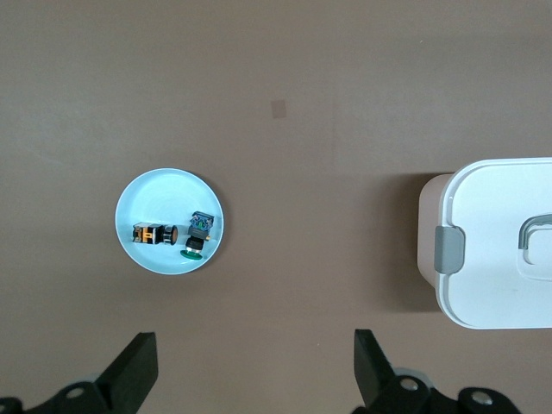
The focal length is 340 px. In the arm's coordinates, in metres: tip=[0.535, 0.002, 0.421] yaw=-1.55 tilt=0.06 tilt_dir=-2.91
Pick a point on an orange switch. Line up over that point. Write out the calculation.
Orange switch: pixel (153, 234)
Going straight down, the gripper lands at: (270, 211)
Error right in the image ~ -0.193 m
Error up in the image ~ -0.028 m
Image right, in the arm's axes = (cos(yaw), sin(yaw)) = (cos(-1.55), sin(-1.55)) = (0.021, -1.000)
Image up, in the arm's axes = (-sin(yaw), cos(yaw)) = (1.000, 0.021)
Move = error right * image right + error up * image up = -0.193 * (0.021, -1.000) + (-0.028) * (1.000, 0.021) = (-0.032, 0.192) m
Goal = tip + move = (0.535, 0.002) + (-0.032, 0.192) = (0.503, 0.194) m
Length of the move = sqrt((-0.032)**2 + 0.192**2) = 0.195 m
Already lined up (within 0.02 m)? 0.195 >= 0.02, so no
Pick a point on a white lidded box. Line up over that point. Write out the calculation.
White lidded box: pixel (492, 250)
Going straight down, the gripper lands at: (270, 211)
Error right in the image ~ 0.297 m
Error up in the image ~ -0.036 m
Image right, in the arm's axes = (cos(yaw), sin(yaw)) = (cos(-1.55), sin(-1.55)) = (0.021, -1.000)
Image up, in the arm's axes = (-sin(yaw), cos(yaw)) = (1.000, 0.021)
Move = error right * image right + error up * image up = 0.297 * (0.021, -1.000) + (-0.036) * (1.000, 0.021) = (-0.030, -0.298) m
Goal = tip + move = (0.535, 0.002) + (-0.030, -0.298) = (0.505, -0.296) m
Length of the move = sqrt((-0.030)**2 + (-0.298)**2) = 0.300 m
Already lined up (within 0.02 m)? 0.300 >= 0.02, so no
